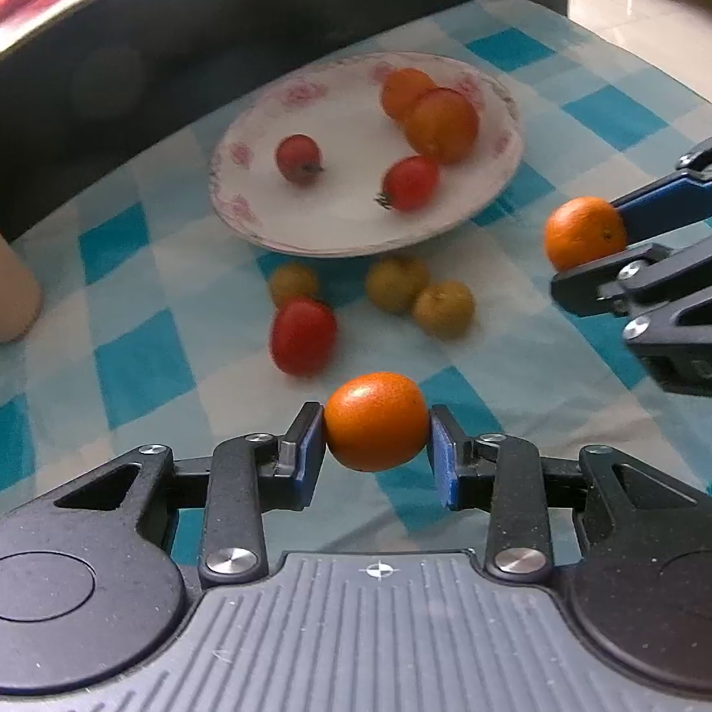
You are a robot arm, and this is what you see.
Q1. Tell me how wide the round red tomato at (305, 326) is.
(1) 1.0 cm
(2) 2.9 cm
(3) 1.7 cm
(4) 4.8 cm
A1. 2

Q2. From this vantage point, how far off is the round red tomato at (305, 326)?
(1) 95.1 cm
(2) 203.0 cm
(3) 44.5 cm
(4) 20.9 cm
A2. 4

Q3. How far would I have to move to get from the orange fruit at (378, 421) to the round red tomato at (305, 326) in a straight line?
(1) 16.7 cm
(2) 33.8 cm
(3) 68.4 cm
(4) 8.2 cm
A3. 4

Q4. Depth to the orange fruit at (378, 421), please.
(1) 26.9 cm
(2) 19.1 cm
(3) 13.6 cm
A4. 3

